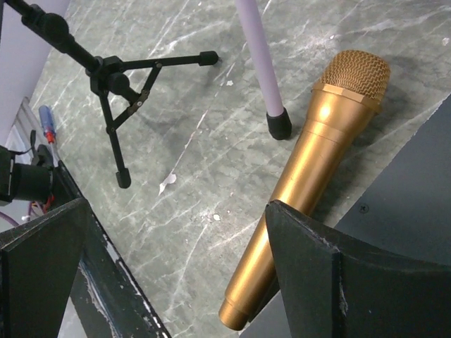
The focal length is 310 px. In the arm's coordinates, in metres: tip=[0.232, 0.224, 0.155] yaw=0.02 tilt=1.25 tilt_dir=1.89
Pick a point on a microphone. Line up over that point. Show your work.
Microphone: at (349, 89)
Spot straight below the gripper: (299, 224)
Offset right in the image ≈ 0.062 m
Offset up in the image ≈ 0.082 m
Image right, in the arm's axes = (cos(yaw), sin(yaw)) = (cos(0.02), sin(0.02)) = (1.000, 0.020)
Image up, in the arm's axes = (-sin(yaw), cos(yaw)) = (-0.020, 1.000)
Move = offset right × image right + offset up × image up = 0.062 × (1.000, 0.020) + 0.082 × (-0.020, 1.000) = (0.060, 0.083) m
Goal = tip + move = (0.232, 0.224) + (0.060, 0.083) = (0.292, 0.307) m
Distance to move = √(0.060² + 0.083²) = 0.102 m
Already lined up (within 0.02 m)? 0.102 ≥ 0.02, so no
